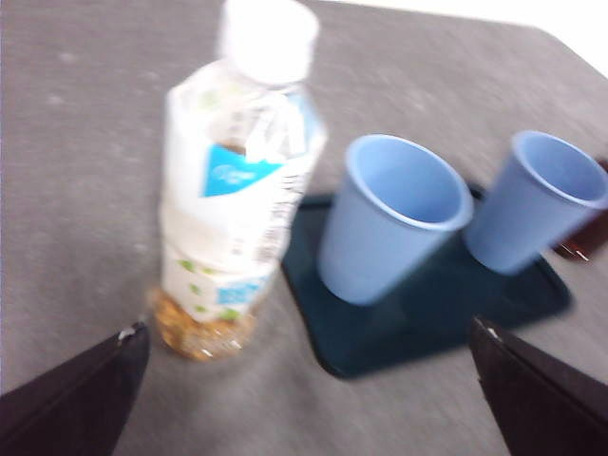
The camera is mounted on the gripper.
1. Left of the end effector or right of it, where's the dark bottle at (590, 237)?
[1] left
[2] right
2
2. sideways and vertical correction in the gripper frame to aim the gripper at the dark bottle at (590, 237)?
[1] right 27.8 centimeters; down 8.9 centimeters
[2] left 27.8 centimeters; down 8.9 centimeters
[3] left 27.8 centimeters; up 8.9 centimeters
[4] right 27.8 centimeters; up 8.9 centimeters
1
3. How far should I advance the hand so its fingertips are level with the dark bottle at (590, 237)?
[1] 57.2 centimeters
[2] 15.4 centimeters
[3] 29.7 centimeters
3
